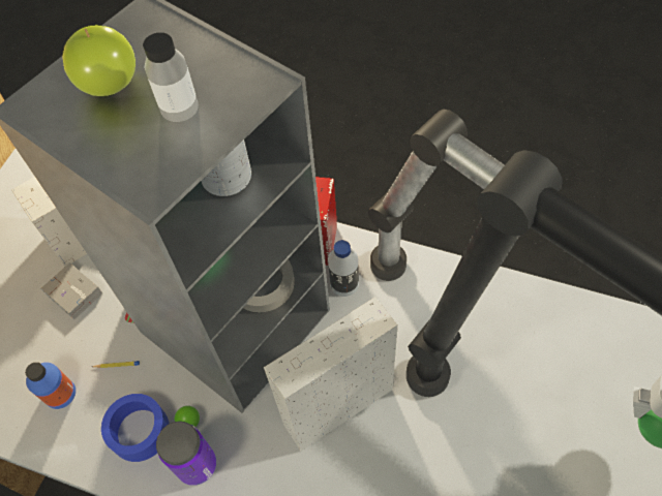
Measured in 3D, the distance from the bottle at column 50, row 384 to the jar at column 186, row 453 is 0.293 m.
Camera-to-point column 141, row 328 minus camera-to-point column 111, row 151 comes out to 0.508 m.
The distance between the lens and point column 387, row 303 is 1.324 m.
